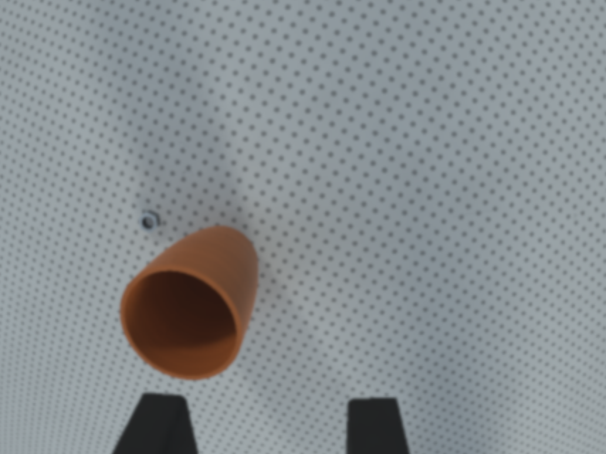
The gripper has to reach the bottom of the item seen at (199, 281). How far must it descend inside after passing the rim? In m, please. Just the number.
0.088
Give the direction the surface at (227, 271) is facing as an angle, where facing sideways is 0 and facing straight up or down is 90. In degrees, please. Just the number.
1
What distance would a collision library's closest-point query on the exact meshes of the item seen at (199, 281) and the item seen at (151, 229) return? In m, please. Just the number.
0.022
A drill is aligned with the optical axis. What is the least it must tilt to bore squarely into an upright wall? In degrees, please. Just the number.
73
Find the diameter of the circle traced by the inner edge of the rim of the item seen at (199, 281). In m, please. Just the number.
0.059
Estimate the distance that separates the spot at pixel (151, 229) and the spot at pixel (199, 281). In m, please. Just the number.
0.049
